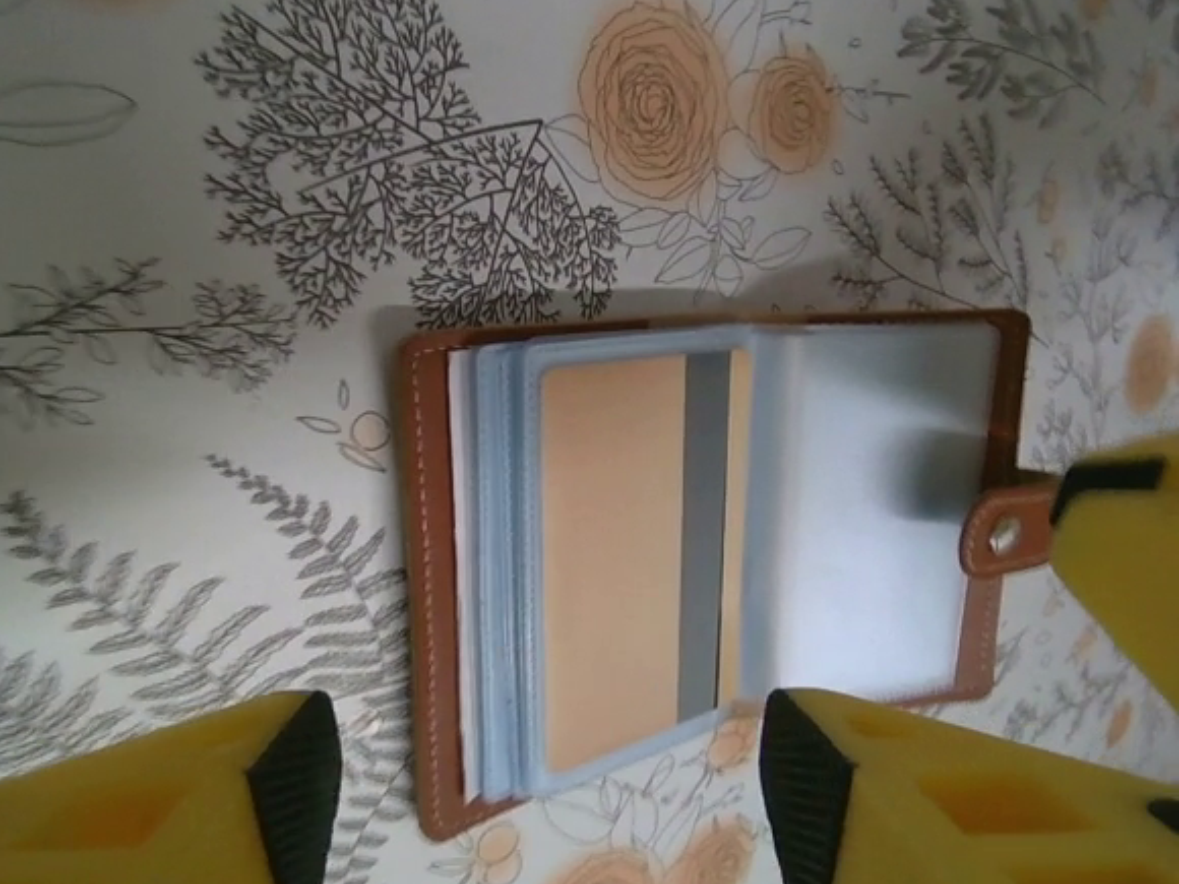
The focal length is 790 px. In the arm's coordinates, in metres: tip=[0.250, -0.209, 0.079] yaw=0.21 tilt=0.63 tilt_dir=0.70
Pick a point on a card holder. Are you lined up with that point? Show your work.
Card holder: pixel (423, 559)
Spot straight below the gripper: (357, 573)
Offset right in the picture ≈ 0.011 m
Offset up in the picture ≈ 0.002 m
Picture right, in the arm's axes = (cos(yaw), sin(yaw)) = (cos(0.21), sin(0.21)) = (0.978, 0.208)
Picture up, in the arm's axes = (-sin(yaw), cos(yaw)) = (-0.208, 0.978)
Move = offset right × picture right + offset up × picture up = 0.011 × (0.978, 0.208) + 0.002 × (-0.208, 0.978) = (0.010, 0.004) m
Goal = tip + move = (0.250, -0.209) + (0.010, 0.004) = (0.260, -0.205) m
Length of the move = √(0.010² + 0.004²) = 0.011 m
Lined up (within 0.02 m)? 0.011 < 0.02, so yes
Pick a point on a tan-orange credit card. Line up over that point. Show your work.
Tan-orange credit card: pixel (610, 559)
Spot straight below the gripper: (357, 573)
Offset right in the picture ≈ 0.049 m
Offset up in the picture ≈ -0.003 m
Picture right, in the arm's axes = (cos(yaw), sin(yaw)) = (cos(0.21), sin(0.21)) = (0.978, 0.208)
Picture up, in the arm's axes = (-sin(yaw), cos(yaw)) = (-0.208, 0.978)
Move = offset right × picture right + offset up × picture up = 0.049 × (0.978, 0.208) + (-0.003) × (-0.208, 0.978) = (0.049, 0.007) m
Goal = tip + move = (0.250, -0.209) + (0.049, 0.007) = (0.299, -0.202) m
Length of the move = √(0.049² + 0.007²) = 0.049 m
Lined up already (within 0.02 m)? 0.049 ≥ 0.02, so no
